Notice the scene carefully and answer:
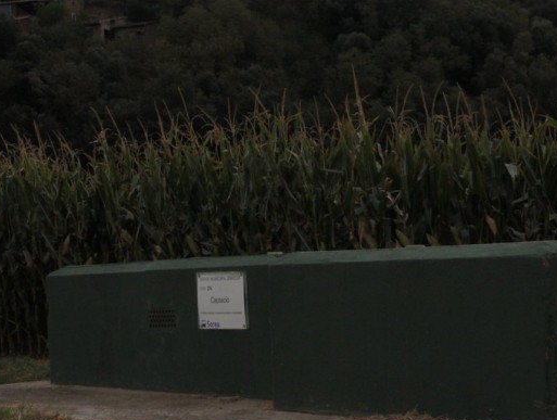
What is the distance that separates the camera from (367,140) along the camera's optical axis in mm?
8679

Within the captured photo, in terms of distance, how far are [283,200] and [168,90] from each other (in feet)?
143

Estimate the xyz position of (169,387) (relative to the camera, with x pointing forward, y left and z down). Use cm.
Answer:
(839, 86, 141)

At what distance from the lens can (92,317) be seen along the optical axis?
9.09 m

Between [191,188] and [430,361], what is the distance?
444 centimetres

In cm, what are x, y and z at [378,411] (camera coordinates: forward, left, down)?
(648, -62, 124)

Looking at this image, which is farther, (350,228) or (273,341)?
(350,228)

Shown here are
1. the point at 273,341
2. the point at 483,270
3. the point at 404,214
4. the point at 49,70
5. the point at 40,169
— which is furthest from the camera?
the point at 49,70

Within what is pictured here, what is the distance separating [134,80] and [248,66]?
7937mm

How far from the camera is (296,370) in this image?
273 inches

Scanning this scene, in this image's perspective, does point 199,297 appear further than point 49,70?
No

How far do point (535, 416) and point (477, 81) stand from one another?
33994 millimetres

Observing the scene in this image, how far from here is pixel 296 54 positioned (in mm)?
70155

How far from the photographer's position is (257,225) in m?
9.61

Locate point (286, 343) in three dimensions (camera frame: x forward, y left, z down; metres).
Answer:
(6.99, -0.05, 0.88)

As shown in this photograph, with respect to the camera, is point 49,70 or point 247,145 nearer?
point 247,145

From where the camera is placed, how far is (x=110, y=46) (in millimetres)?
74659

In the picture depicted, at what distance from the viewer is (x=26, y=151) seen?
13.3 meters

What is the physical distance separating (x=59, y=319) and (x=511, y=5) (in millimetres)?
51395

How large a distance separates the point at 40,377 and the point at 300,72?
55.9 m

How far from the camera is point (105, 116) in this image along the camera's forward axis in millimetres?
47475

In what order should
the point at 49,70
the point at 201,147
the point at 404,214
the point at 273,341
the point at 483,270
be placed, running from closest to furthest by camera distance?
the point at 483,270
the point at 273,341
the point at 404,214
the point at 201,147
the point at 49,70

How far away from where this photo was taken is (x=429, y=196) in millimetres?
8389
